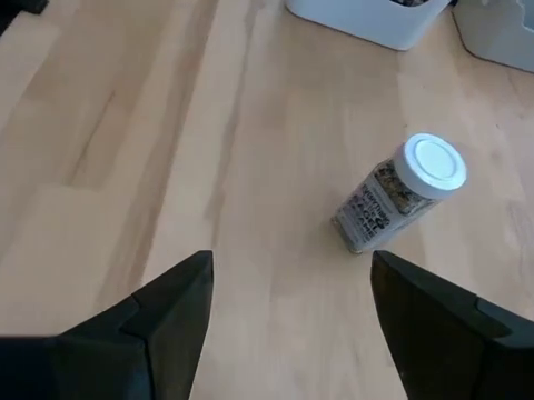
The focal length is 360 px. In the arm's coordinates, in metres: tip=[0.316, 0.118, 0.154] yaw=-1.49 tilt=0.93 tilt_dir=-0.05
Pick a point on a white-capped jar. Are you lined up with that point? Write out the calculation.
White-capped jar: pixel (419, 177)
Going straight down, the gripper lands at: (232, 352)
Offset right in the picture ~ 0.101 m
Offset up in the picture ~ 0.088 m
Picture right, in the arm's axes = (cos(yaw), sin(yaw)) = (cos(-1.49), sin(-1.49)) = (0.081, -0.997)
Picture up, in the arm's axes = (-sin(yaw), cos(yaw)) = (0.997, 0.081)
Move = offset right * picture right + offset up * picture up = 0.101 * (0.081, -0.997) + 0.088 * (0.997, 0.081) = (0.096, -0.094) m
Goal = tip + move = (0.316, 0.118) + (0.096, -0.094) = (0.412, 0.024) m
Distance to move = sqrt(0.096**2 + (-0.094)**2) = 0.134 m
Lined up (within 0.02 m)? 0.134 >= 0.02, so no
